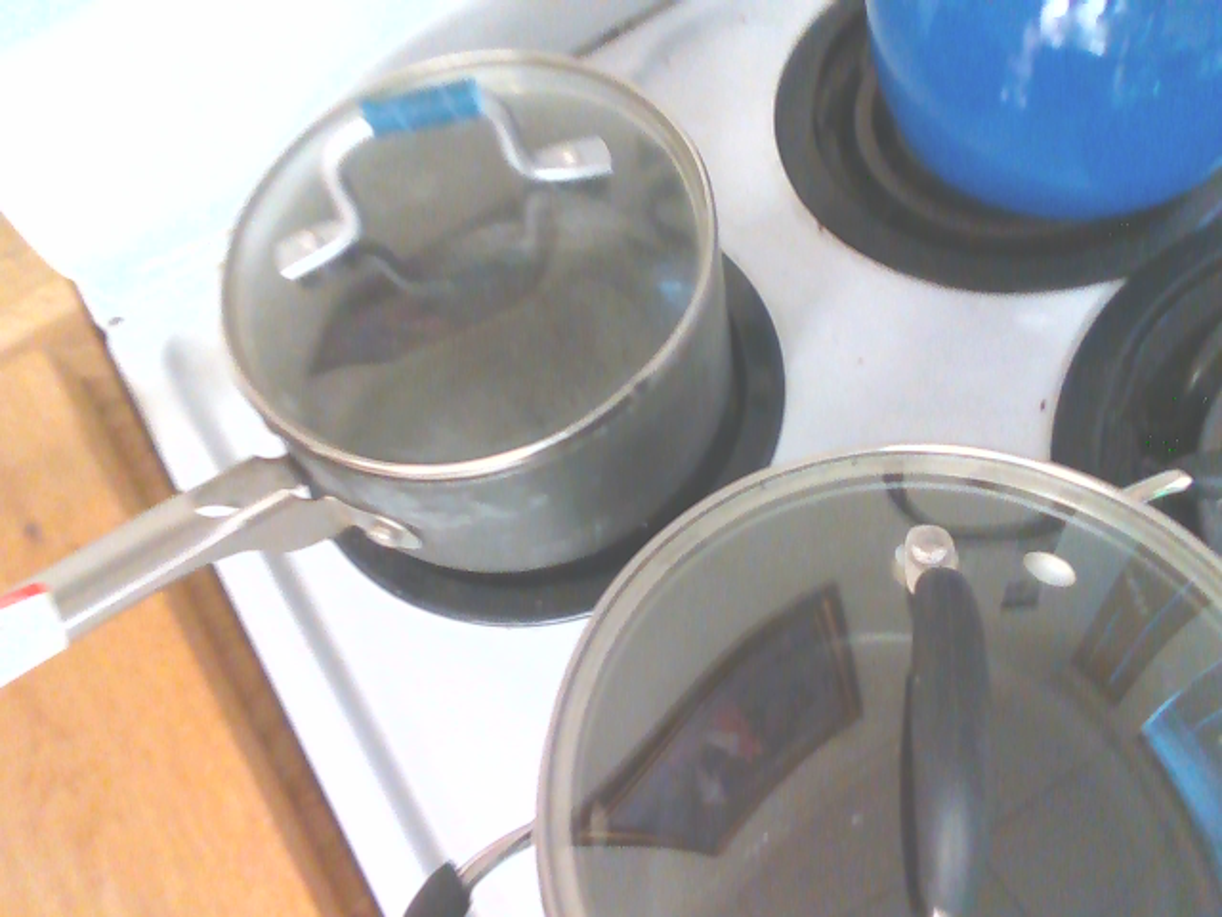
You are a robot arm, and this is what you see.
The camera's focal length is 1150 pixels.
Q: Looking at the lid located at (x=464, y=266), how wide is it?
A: ~4.2 in.
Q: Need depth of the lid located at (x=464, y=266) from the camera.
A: ~14.1 in.
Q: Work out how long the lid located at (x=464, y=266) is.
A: ~6.0 in.
